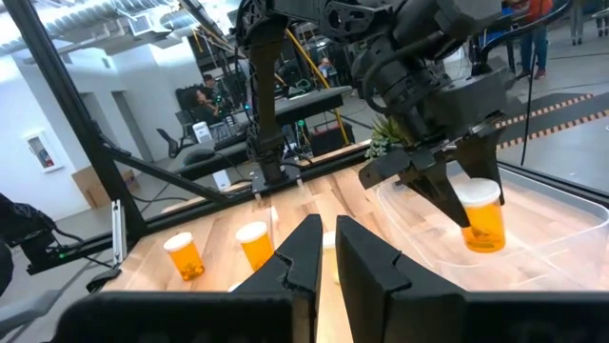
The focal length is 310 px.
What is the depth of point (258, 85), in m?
0.586
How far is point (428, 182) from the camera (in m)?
0.303
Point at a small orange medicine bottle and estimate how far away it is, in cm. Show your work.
Location: (484, 221)
Edge pixels: (475, 178), (488, 252)
Size in pixels = sqrt((488 - 475)^2 + (252 - 178)^2) = 75 px
Actual size ≈ 7.6 cm
Distance from the camera = focal length * actual size / size in pixels = 310 * 7.6 / 75 = 31.4 cm
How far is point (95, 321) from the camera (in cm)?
3.4
